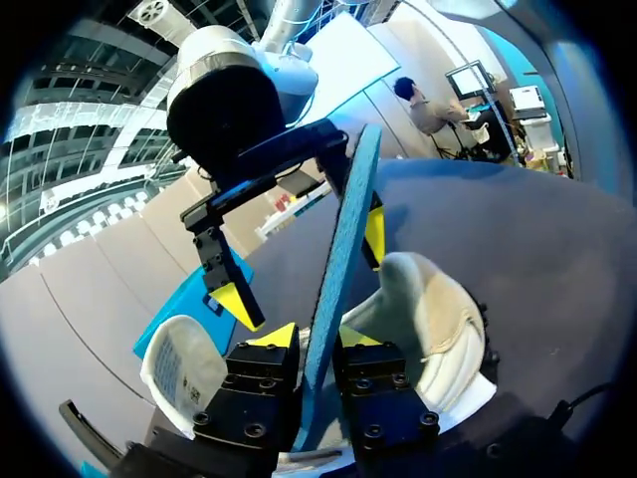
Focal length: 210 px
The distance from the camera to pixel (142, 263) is 163 centimeters.
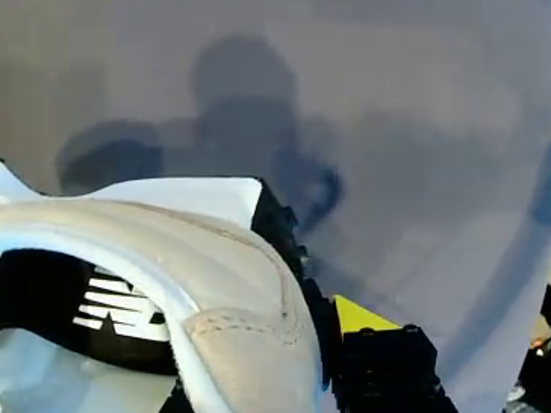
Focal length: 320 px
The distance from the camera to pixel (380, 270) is 40 centimeters.
